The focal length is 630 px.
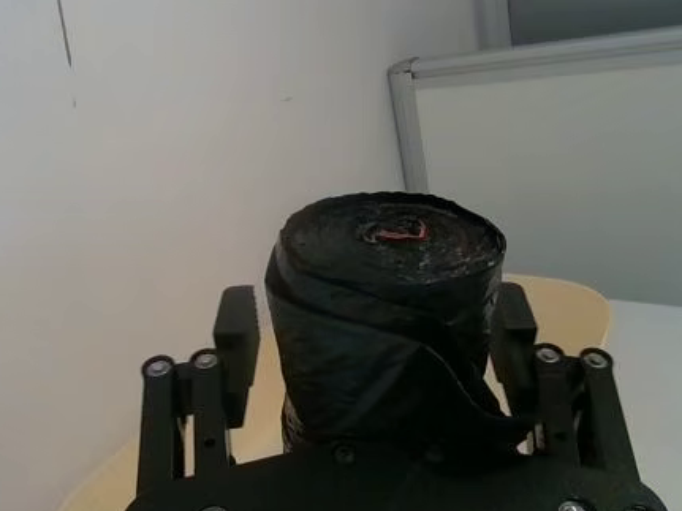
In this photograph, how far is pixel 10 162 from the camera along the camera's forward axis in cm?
38.5

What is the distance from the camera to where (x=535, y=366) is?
0.502ft

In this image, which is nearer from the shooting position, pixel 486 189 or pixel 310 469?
pixel 310 469

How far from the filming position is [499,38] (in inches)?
37.74

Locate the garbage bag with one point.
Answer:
(385, 301)

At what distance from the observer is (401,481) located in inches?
5.03

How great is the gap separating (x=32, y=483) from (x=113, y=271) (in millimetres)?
154

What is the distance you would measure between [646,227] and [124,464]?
591 millimetres

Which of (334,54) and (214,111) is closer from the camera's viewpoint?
(214,111)

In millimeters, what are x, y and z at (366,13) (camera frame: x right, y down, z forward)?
(29, -275, 704)

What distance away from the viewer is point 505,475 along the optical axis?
12.3 centimetres

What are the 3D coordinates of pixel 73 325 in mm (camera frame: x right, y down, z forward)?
(-189, 49, 443)

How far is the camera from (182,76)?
19.17 inches

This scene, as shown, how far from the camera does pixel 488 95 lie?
0.726m

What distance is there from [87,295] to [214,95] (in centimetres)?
19.2

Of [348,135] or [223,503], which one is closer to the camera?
[223,503]

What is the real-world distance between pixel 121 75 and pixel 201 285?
0.186 metres

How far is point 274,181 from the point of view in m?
0.607
